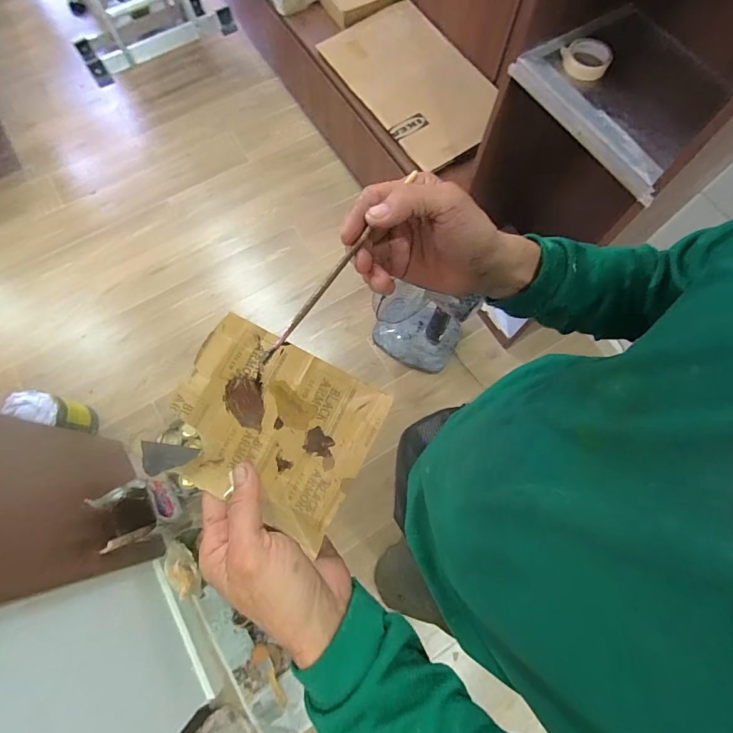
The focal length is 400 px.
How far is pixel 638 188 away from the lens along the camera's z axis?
2.548 ft

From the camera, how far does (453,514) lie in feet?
1.304

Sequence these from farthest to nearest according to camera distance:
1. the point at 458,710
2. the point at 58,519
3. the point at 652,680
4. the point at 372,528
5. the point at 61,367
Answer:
1. the point at 61,367
2. the point at 372,528
3. the point at 58,519
4. the point at 458,710
5. the point at 652,680

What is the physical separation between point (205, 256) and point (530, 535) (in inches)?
64.99

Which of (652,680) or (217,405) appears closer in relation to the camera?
(652,680)

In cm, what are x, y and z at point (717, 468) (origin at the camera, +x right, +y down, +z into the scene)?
(17.2, 5.0, 19.6)

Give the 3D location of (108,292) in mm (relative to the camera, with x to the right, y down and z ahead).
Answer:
(-1009, -290, 1564)

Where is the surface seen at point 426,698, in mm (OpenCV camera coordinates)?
(40, 218, 263)

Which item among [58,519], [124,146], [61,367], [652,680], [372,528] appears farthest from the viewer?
[124,146]

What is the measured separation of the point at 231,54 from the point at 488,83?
51.08 inches

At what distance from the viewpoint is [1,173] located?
1720 mm

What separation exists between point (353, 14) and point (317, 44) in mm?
208

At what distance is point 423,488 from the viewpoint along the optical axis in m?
0.478

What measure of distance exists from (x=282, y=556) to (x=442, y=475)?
242mm

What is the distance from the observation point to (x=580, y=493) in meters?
0.269

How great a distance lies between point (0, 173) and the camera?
171.7 cm

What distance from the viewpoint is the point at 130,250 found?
5.350 feet

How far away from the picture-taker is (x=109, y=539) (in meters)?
1.038

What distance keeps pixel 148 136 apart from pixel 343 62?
1010 millimetres

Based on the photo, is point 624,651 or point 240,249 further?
point 240,249

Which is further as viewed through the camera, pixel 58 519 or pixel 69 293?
pixel 69 293

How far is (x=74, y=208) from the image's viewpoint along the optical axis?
172.1 centimetres

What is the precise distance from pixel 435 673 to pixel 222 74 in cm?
241.2
